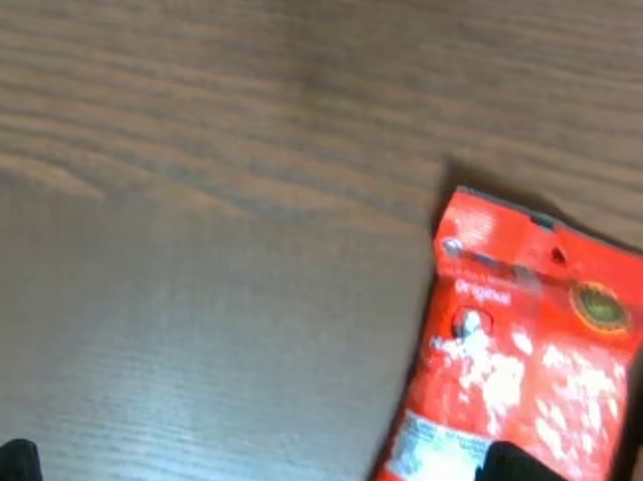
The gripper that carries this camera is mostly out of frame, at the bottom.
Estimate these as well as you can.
Operator: find the forward offset of the pouch from the fingertips along the tool axis
a: 88 millimetres
b: 311 millimetres
c: 165 millimetres
Robot: c
Operator: In the left-right direction, how far is the pouch from the fingers?
a: right: 123 millimetres
b: left: 123 millimetres
Robot: a
